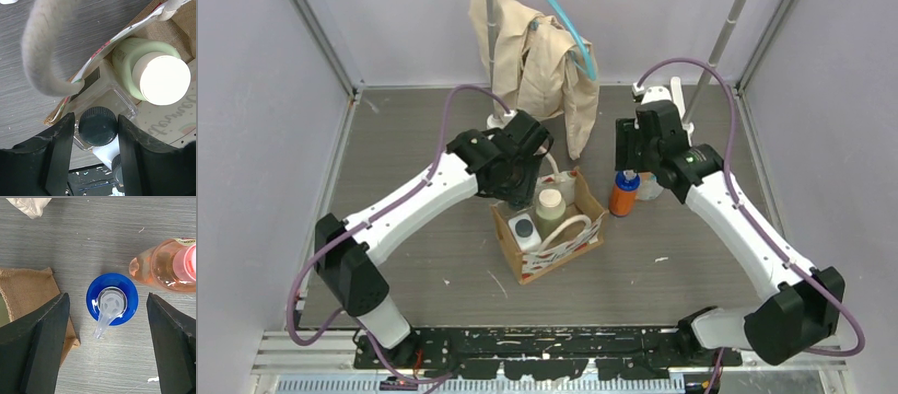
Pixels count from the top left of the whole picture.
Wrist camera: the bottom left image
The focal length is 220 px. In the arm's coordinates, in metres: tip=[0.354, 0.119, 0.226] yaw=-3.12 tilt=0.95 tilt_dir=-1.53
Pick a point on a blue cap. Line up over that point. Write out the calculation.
Blue cap: at (112, 299)
Going straight down, the gripper lands at: (109, 296)
Offset right in the picture: about 0.002 m
Offset up in the picture: about -0.002 m
Picture right, in the arm's axes = (cos(yaw), sin(yaw)) = (cos(-3.12), sin(-3.12)) = (-1.000, -0.022)
Picture up, in the arm's axes = (-sin(yaw), cos(yaw)) = (0.022, -1.000)
Move = offset right * picture right + offset up * picture up = 0.002 * (-1.000, -0.022) + (-0.002) * (0.022, -1.000) = (-0.002, 0.002) m
New position = tip + move = (0.354, 0.119) + (-0.002, 0.002) = (0.352, 0.121) m
Length of the move = sqrt((-0.002)^2 + 0.002^2) = 0.003 m
Lined up before the move (within 0.02 m)? 0.003 < 0.02, so yes
